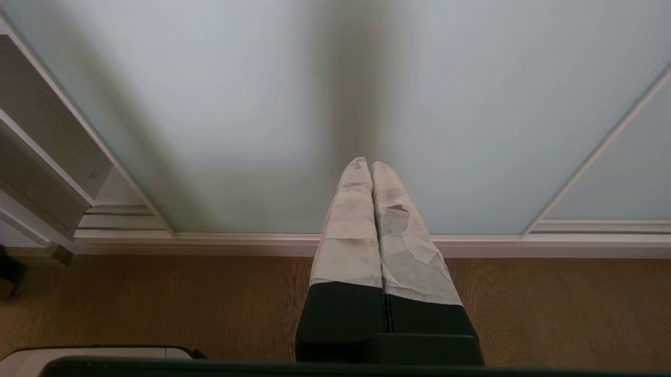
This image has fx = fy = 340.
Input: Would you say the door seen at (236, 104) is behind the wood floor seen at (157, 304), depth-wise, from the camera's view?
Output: No
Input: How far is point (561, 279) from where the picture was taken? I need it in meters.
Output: Approximately 0.837 m.
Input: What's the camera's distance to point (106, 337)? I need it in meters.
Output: That's 0.706 m.
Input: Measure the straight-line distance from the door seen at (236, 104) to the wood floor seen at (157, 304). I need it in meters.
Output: It comes to 0.533 m.
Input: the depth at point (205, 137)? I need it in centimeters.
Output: I'd estimate 52.4 cm.
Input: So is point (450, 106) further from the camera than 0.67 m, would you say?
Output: No
